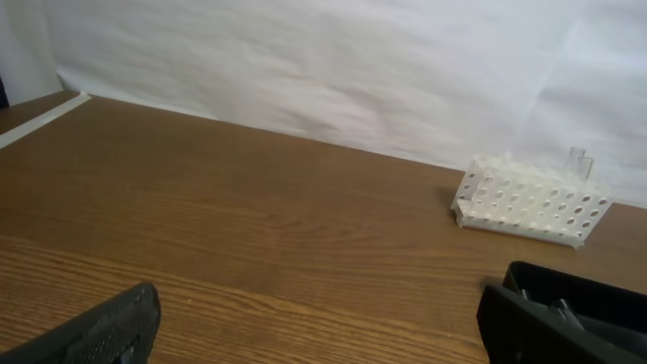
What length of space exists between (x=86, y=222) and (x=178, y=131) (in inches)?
10.35

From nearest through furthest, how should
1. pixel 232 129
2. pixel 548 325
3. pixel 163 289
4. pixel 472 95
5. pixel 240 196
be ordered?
pixel 548 325
pixel 163 289
pixel 240 196
pixel 472 95
pixel 232 129

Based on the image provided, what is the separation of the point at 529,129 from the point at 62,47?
0.886 meters

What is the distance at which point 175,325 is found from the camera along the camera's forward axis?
0.879 ft

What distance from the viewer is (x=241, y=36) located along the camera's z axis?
0.565m

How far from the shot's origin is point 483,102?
1.863 feet

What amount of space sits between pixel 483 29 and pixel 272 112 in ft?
1.255

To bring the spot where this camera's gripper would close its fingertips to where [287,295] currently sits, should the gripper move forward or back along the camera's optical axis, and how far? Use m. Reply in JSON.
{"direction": "forward", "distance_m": 0.215}

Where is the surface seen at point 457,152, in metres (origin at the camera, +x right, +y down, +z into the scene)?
(0.265, -0.058, 0.615)

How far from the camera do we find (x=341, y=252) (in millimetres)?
376

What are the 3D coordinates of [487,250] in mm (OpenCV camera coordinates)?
(224, 88, 427)

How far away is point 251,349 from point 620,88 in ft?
2.214

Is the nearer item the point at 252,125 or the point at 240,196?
the point at 240,196

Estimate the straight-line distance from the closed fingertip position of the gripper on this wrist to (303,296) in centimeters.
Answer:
23.0

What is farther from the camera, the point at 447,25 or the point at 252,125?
the point at 252,125

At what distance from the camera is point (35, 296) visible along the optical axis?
27.0 cm

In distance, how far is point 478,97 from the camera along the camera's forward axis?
0.564m

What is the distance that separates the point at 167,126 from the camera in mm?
588

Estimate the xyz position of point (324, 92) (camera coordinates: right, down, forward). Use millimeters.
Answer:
(14, -164, 595)

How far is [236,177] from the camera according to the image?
478mm

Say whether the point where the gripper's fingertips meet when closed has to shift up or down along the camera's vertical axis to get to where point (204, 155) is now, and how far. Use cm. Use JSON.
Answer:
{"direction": "up", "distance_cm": 8.0}

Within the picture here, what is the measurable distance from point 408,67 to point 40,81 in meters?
0.707

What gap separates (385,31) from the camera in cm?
53.3

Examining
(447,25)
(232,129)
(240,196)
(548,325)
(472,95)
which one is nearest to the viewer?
(548,325)

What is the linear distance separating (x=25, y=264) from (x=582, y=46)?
772 mm

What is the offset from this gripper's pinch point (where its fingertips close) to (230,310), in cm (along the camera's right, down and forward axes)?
(-7.5, 7.7, 19.1)
